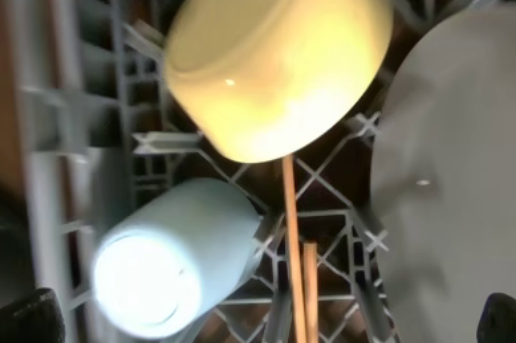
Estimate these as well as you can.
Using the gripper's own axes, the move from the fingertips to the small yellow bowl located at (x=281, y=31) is 7 mm to the right, 45 mm up and 110 mm forward.
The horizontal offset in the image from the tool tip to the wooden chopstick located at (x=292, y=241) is 17 mm to the right.
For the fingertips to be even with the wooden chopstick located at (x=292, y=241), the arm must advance 149 mm.
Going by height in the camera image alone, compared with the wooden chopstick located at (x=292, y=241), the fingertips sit lower.
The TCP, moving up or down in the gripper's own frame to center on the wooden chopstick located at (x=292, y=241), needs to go 88 mm down.
